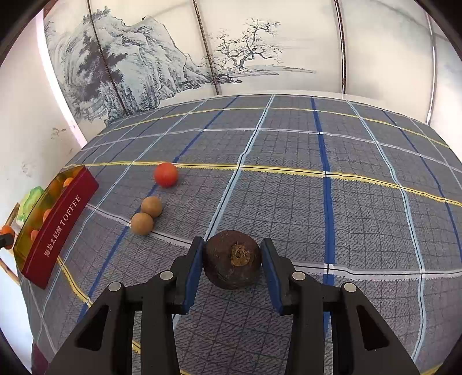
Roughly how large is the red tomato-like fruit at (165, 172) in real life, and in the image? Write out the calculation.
Physical size ~ 3.2 cm
Edges: (165, 162), (165, 188)
Size in the image = 188 - 162 = 26 px
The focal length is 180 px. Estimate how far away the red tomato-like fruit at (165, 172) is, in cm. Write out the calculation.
Depth = focal length * physical size / size in the image = 180 * 3.2 / 26 = 22.2 cm
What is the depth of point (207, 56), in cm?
52.1
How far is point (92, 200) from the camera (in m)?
0.24
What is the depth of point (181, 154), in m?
0.27
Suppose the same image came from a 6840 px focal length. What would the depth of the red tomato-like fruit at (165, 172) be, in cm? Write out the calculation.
Depth = focal length * physical size / size in the image = 6840 * 3.2 / 26 = 841.8 cm
